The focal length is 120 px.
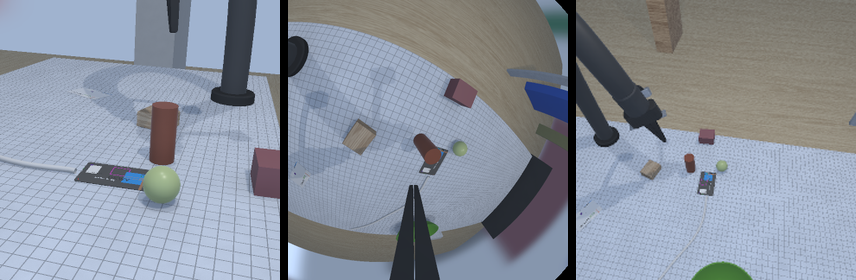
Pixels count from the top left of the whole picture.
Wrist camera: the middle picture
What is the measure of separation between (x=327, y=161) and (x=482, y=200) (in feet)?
2.332

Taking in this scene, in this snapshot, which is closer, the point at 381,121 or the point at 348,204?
the point at 381,121

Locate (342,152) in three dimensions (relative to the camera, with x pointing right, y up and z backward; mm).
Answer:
(-188, -27, -229)

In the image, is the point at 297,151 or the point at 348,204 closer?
the point at 297,151

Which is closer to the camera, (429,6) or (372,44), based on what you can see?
(372,44)

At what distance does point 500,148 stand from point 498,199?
1.655ft

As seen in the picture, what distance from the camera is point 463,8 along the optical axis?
696mm

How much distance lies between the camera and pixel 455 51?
2.869 ft

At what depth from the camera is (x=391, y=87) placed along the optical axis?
0.720ft

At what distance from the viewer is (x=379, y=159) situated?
0.889ft

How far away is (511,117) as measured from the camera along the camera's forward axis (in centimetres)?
148.8

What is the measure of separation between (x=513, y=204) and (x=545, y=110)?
185.7cm

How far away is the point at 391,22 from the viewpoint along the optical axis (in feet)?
1.979

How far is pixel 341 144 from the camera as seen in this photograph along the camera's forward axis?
22.2cm

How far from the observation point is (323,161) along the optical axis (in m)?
0.216

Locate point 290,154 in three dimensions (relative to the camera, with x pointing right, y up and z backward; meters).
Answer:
(-0.337, -0.037, -0.169)

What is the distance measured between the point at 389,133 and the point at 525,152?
75.1cm
